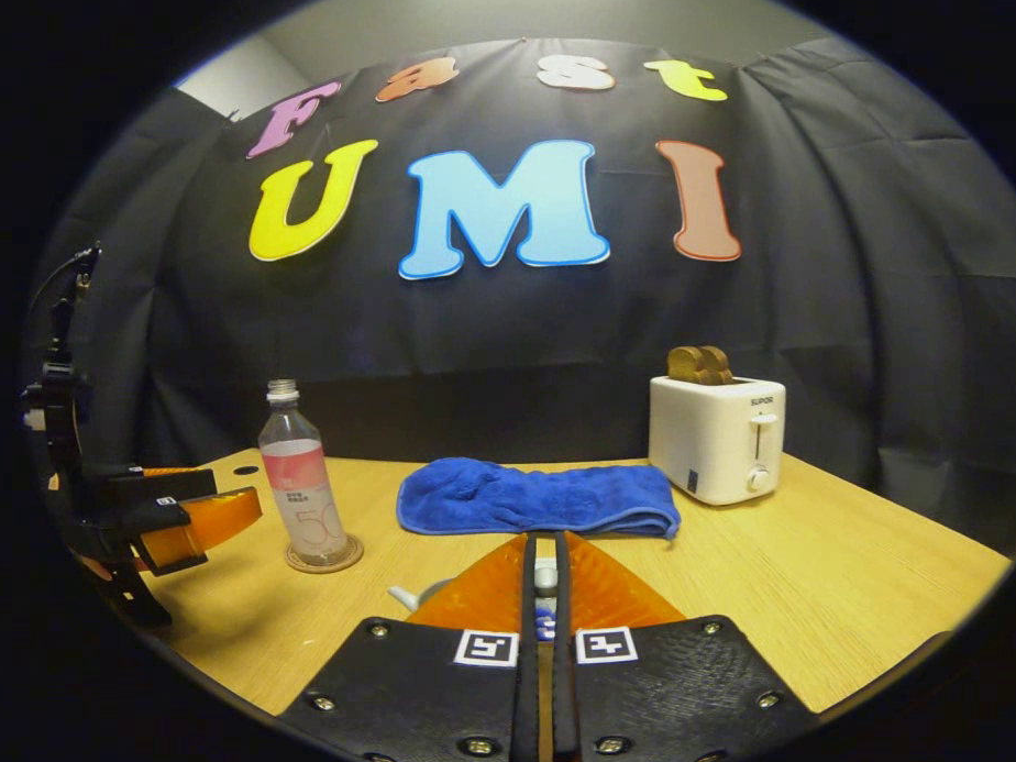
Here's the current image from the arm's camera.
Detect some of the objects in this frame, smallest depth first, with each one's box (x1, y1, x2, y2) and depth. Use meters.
- clear plastic bottle: [258, 379, 351, 567]; 0.241 m
- white toaster: [649, 376, 786, 505]; 0.367 m
- blue towel: [397, 457, 681, 539]; 0.419 m
- yellow letter u: [249, 140, 378, 262]; 0.510 m
- blue letter m: [399, 140, 609, 280]; 0.575 m

